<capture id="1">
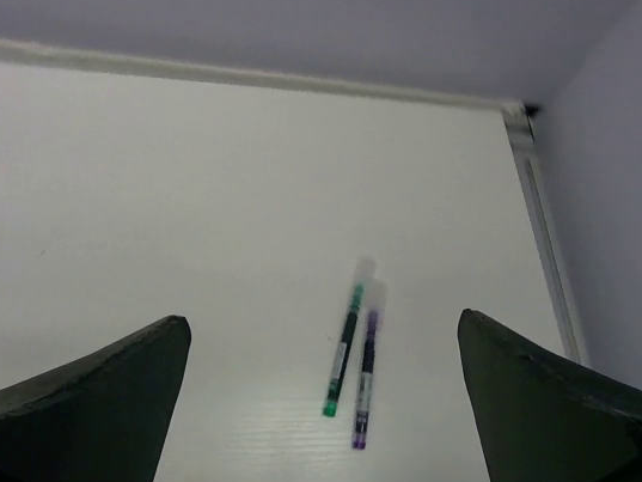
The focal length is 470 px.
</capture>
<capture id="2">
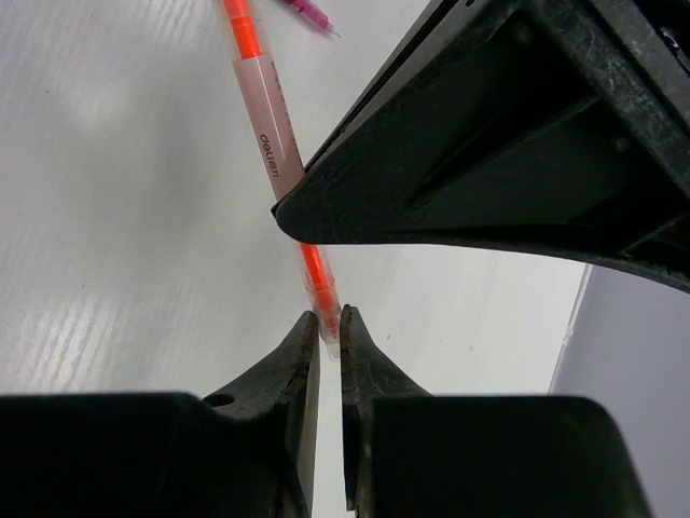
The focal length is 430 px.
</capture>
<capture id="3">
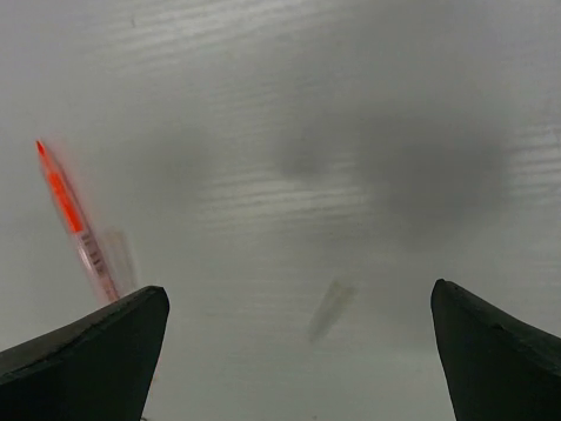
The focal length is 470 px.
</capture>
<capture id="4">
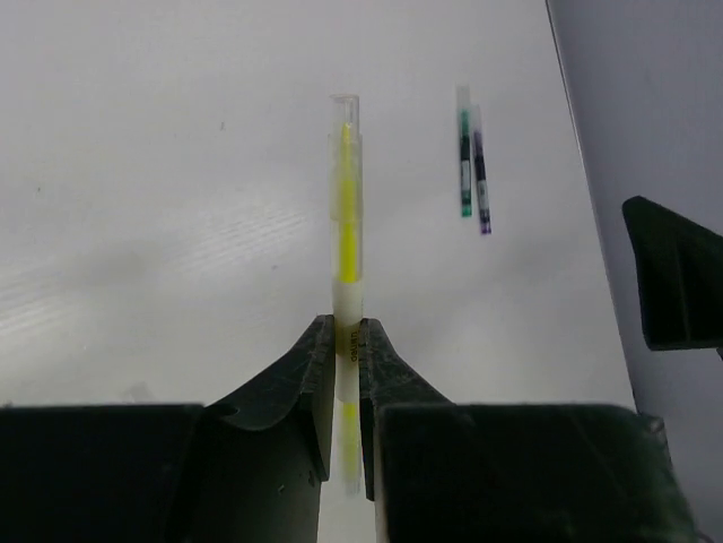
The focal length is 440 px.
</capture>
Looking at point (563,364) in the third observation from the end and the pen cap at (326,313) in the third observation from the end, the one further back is point (563,364) in the third observation from the end.
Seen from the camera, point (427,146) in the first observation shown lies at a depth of 50.6 cm.
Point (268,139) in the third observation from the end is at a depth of 11.5 cm.
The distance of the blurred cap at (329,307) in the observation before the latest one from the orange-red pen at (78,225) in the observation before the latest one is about 12.9 cm.
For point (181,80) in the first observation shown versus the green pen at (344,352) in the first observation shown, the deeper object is point (181,80) in the first observation shown.
